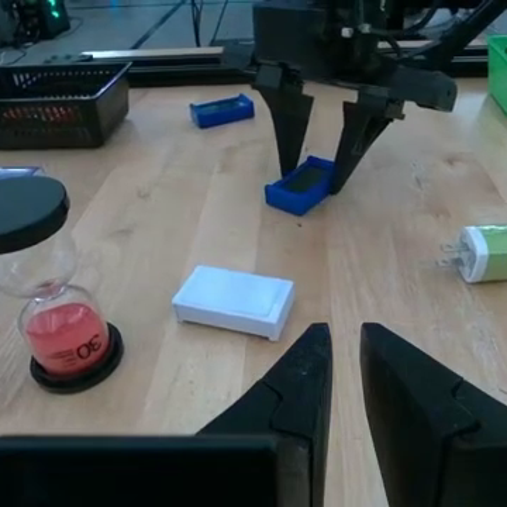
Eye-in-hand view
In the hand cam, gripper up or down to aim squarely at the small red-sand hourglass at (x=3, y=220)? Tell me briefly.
Needs to go up.
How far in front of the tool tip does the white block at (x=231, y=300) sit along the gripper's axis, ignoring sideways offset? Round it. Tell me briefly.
Still 13 centimeters.
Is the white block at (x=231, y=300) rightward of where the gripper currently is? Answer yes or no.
no
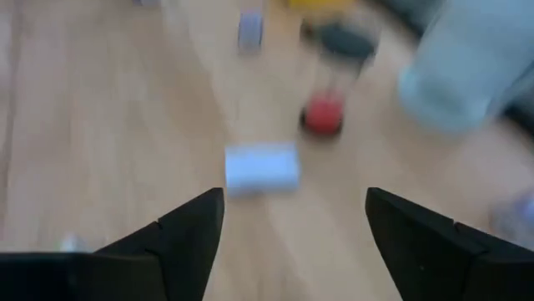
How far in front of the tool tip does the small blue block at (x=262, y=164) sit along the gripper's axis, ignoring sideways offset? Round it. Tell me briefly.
Still 12 centimeters.
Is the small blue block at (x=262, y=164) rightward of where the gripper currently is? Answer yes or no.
no
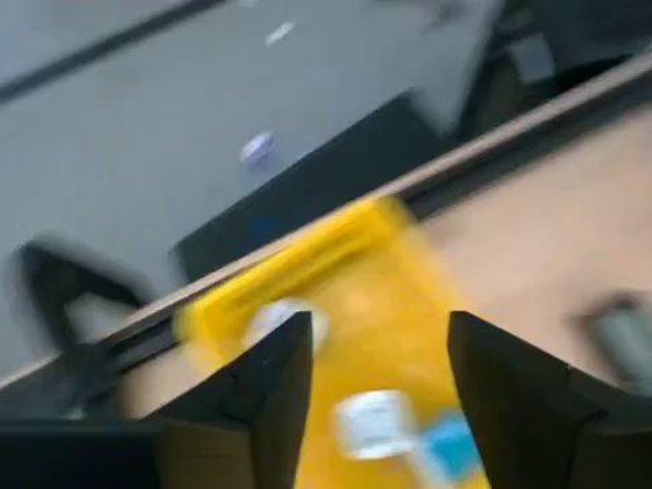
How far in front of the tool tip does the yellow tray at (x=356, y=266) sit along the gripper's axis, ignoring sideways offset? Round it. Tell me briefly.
Still 14 centimeters.
